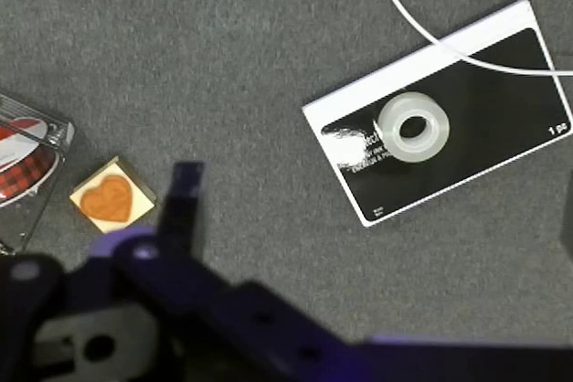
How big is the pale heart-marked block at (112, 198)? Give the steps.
Real size ≈ 5.3 cm
Opposite edges: (93, 174), (132, 223)
Apparent size = √((132 − 93)² + (223 − 174)²) = 63 px
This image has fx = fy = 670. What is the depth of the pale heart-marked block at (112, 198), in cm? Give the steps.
Distance = focal length × real size ÷ apparent size = 670 × 5.3 ÷ 63 = 56.4 cm
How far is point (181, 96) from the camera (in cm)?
55.1
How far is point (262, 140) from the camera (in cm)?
56.4
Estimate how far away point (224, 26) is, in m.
0.533
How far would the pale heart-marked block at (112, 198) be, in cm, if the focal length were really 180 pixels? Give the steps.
Distance = focal length × real size ÷ apparent size = 180 × 5.3 ÷ 63 = 15.1 cm
